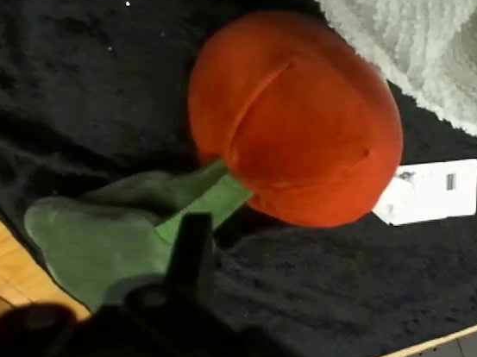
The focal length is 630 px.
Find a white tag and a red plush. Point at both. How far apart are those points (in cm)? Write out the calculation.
White tag: at (429, 194), depth ≈ 29.9 cm
Red plush: at (294, 116), depth ≈ 20.6 cm
Gap in the image plane ≈ 7.5 cm
Depth gap = 29.9 − 20.6 = 9.3 cm
Straight-line distance = √(gap in the image plane² + depth gap²) = √(7.5² + 9.3²) = 11.9 cm
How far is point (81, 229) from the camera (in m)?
0.255
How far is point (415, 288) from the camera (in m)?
0.337
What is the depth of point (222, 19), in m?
0.249
